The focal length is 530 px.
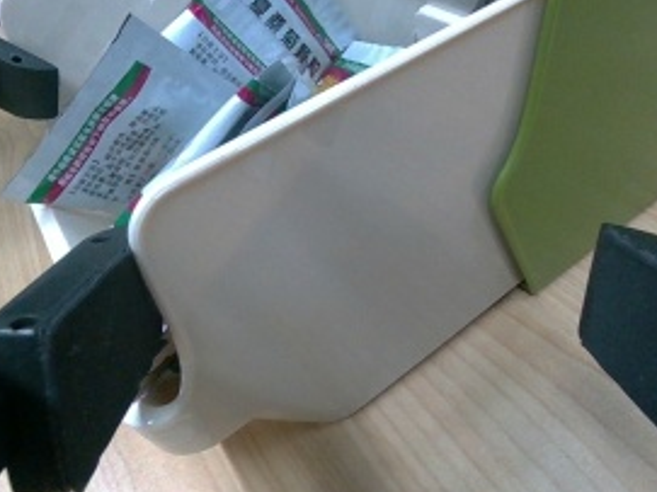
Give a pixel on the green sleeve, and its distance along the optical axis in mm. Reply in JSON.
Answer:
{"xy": [643, 83], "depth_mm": 147}

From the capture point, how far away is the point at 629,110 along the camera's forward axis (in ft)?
0.50

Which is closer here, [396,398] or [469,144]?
[469,144]

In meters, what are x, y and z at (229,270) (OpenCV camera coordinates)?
(-0.017, 0.004, 0.088)

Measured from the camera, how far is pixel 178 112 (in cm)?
17.6

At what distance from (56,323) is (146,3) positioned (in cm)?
15.8

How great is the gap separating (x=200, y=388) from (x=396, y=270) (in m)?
0.05

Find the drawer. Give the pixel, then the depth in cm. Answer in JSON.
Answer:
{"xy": [328, 275], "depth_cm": 10.4}

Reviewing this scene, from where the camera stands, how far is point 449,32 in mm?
86

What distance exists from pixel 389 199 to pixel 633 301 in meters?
0.04

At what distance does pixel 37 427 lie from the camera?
0.06 metres

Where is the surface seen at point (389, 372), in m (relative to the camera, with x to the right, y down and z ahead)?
(0.019, 0.039, 0.166)

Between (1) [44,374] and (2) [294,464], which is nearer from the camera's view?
(1) [44,374]

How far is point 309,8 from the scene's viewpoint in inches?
7.50

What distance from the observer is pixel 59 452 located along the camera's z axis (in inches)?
2.50

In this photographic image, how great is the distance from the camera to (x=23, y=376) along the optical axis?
60mm

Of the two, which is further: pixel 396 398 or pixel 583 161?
pixel 396 398

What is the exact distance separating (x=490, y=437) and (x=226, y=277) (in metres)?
0.11

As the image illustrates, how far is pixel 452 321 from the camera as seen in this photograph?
0.559 feet
